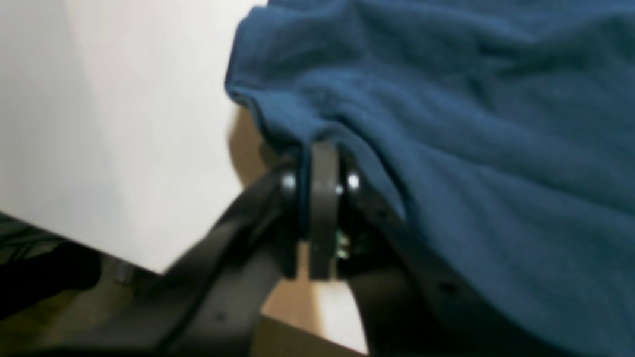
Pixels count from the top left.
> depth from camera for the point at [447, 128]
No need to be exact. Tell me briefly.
It's 16 centimeters away.
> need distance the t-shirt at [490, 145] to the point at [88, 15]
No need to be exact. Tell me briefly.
It comes to 23 centimeters.
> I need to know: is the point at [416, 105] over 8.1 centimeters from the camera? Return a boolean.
True
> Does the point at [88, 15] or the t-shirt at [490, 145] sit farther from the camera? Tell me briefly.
The point at [88, 15] is further away.
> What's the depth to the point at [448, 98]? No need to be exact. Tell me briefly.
It's 16 centimeters away.
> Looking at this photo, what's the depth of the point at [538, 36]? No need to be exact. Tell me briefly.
The camera is 16 centimeters from the point at [538, 36].
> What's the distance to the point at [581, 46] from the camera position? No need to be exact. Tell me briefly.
About 16 centimeters.
